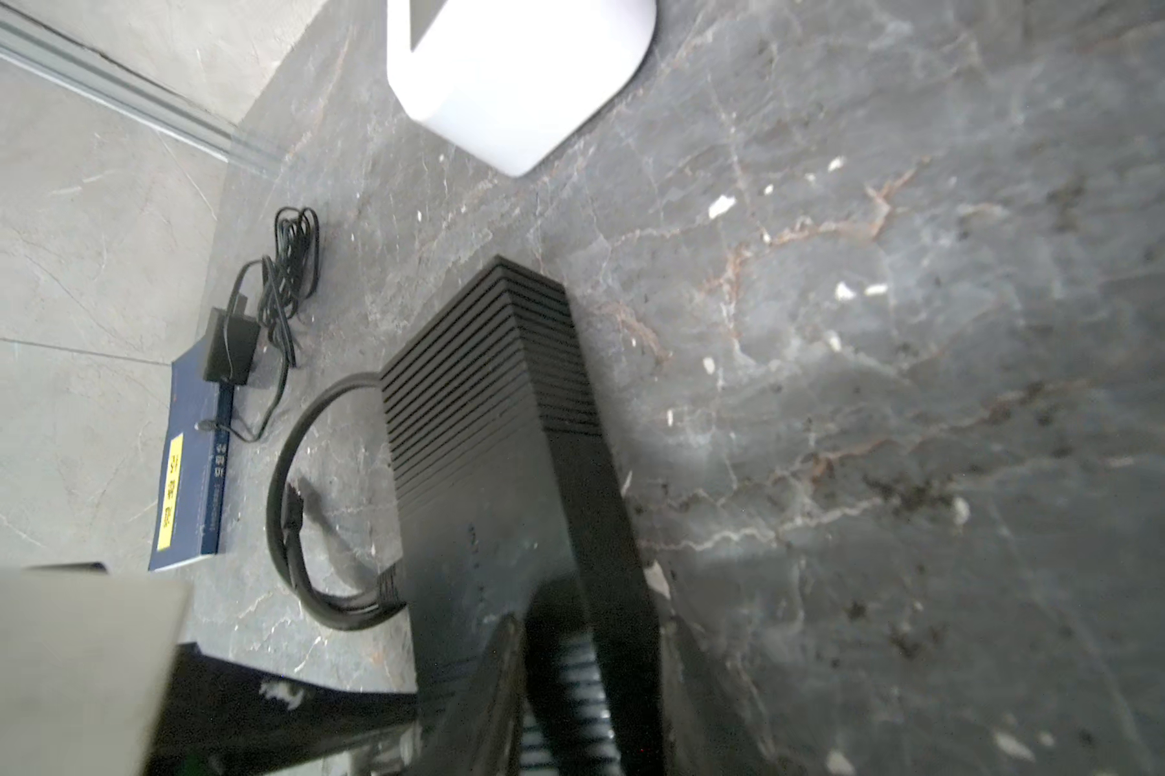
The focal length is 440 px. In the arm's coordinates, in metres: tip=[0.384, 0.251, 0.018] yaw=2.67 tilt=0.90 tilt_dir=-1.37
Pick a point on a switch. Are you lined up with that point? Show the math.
Switch: at (498, 436)
Where the gripper would land if it went straight down: (591, 637)
Error right in the picture: about -0.023 m
Error up in the picture: about 0.041 m
Picture right, in the arm's axes = (cos(yaw), sin(yaw)) = (cos(2.67), sin(2.67)) = (-0.891, 0.454)
Picture up, in the arm's axes = (-sin(yaw), cos(yaw)) = (-0.454, -0.891)
Move = error right * picture right + error up * picture up = -0.023 * (-0.891, 0.454) + 0.041 * (-0.454, -0.891) = (0.002, -0.047) m
Target = tip + move = (0.384, 0.251) + (0.002, -0.047) = (0.386, 0.204) m
Length of the move = sqrt(0.002^2 + (-0.047)^2) = 0.047 m
Lined up (within 0.02 m)? 0.047 >= 0.02, so no
